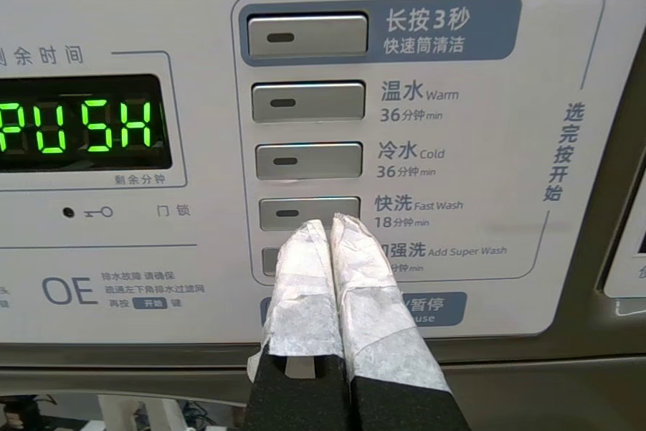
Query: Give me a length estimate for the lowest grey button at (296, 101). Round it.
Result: 0.03 metres.
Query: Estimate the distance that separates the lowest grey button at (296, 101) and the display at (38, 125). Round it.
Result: Looks like 0.07 metres.
